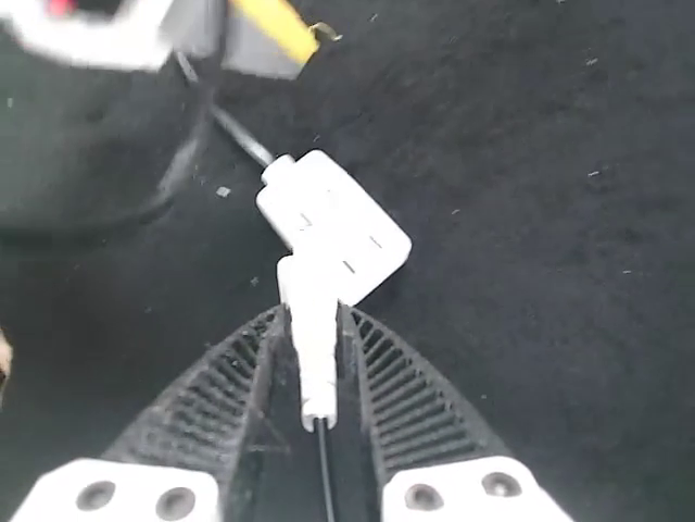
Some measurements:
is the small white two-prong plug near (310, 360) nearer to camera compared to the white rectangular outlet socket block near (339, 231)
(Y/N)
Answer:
Y
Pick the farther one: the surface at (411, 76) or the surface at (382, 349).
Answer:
surface at (411, 76)
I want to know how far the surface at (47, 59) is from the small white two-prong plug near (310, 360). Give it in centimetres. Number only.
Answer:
16.1
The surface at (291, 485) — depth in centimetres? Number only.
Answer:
16.7
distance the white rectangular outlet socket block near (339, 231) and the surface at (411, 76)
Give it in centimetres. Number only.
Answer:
7.3
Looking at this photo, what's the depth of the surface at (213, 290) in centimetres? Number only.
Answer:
17.7
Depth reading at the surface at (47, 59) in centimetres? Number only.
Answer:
18.9
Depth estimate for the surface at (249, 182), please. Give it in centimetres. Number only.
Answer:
18.3
